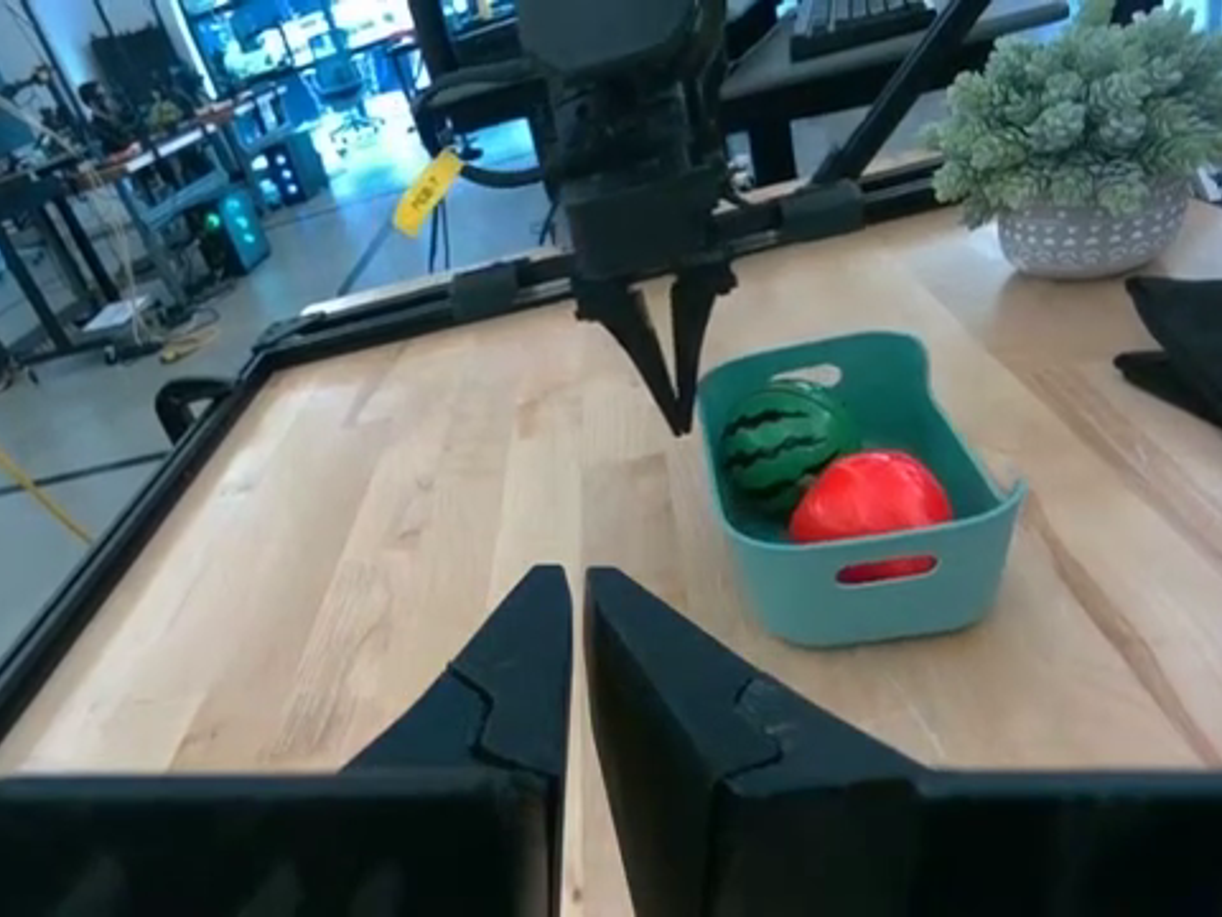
If a marble started at the teal plastic tub at 813,610 and rolled straight toward the right edge of the photo, would it cross the photo's centre line?
(A) yes
(B) no
B

If you subtract the horizontal image position of the yellow tag at 423,194 from that of the red toy fruit at 874,495, measured from the left edge, is the result positive?
(A) yes
(B) no
A

Viewing this image upside down (turned, not mirrored), which side of the red toy fruit at 874,495 is the yellow tag at 423,194 on, left or right?
(A) right
(B) left
A

Would a person facing the camera need to reach to their right to get the teal plastic tub at 813,610?
(A) no
(B) yes
A

Were the photo printed and hung upside down on a wall, which of the yellow tag at 423,194 or the red toy fruit at 874,495 would be seen nearer the ceiling?
(A) the red toy fruit
(B) the yellow tag
A

